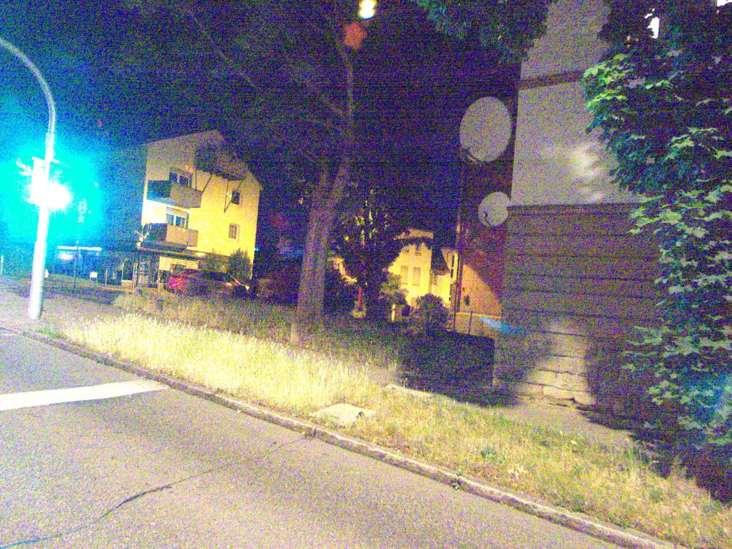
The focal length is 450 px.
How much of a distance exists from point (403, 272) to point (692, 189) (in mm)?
37780

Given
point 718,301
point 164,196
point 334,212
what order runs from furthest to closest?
point 164,196 > point 334,212 > point 718,301

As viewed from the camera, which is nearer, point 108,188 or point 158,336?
point 158,336

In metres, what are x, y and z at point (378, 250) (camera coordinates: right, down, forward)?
(0.61, -1.22, 23.56)

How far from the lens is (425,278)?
42844 millimetres

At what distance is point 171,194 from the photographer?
2878 centimetres

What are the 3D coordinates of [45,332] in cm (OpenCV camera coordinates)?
(-552, 97, 748)

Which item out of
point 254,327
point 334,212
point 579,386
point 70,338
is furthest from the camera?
point 334,212

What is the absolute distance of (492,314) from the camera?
67.1 ft

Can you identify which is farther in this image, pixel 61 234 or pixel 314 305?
pixel 61 234

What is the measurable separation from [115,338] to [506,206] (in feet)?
23.2

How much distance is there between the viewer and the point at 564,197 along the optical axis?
283 inches

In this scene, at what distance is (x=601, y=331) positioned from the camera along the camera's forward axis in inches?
267

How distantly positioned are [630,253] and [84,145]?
38543mm

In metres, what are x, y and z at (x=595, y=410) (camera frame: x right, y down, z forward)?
(3.33, 1.91, 6.70)

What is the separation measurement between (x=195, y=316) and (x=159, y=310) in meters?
1.19

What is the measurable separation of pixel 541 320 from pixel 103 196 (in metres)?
32.2

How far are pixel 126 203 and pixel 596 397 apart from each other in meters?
30.5

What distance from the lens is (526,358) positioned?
7122 mm

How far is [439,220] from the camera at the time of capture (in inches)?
1932

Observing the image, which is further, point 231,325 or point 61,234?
point 61,234

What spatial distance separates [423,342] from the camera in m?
12.9

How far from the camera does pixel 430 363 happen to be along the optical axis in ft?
29.7
